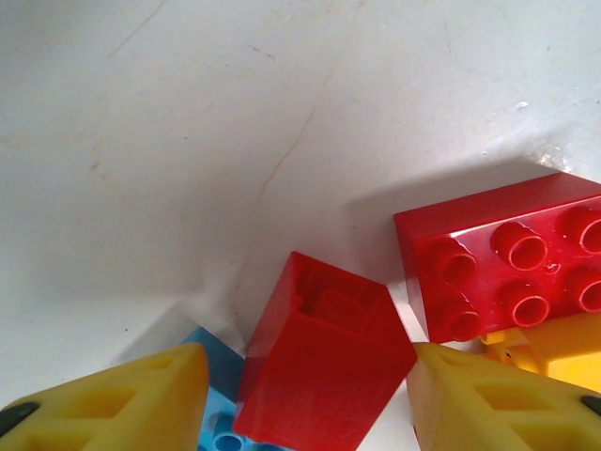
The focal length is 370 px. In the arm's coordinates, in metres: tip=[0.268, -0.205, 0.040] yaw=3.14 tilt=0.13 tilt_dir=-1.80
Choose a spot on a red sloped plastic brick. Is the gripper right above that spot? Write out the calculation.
Red sloped plastic brick: pixel (319, 377)
Going straight down, the gripper lands at: (307, 362)
Error right in the picture ≈ 0.003 m
Error up in the picture ≈ 0.003 m
Picture right, in the arm's axes = (cos(yaw), sin(yaw)) = (cos(3.14), sin(3.14)) = (-1.000, 0.002)
Picture up, in the arm's axes = (-sin(yaw), cos(yaw)) = (-0.002, -1.000)
Move = error right · picture right + error up · picture up = 0.003 · (-1.000, 0.002) + 0.003 · (-0.002, -1.000) = (-0.003, -0.003) m
Goal = tip + move = (0.268, -0.205) + (-0.003, -0.003) = (0.265, -0.208) m
Length of the move = √((-0.003)² + (-0.003)²) = 0.004 m
Lined up (within 0.02 m)? 0.004 < 0.02, so yes
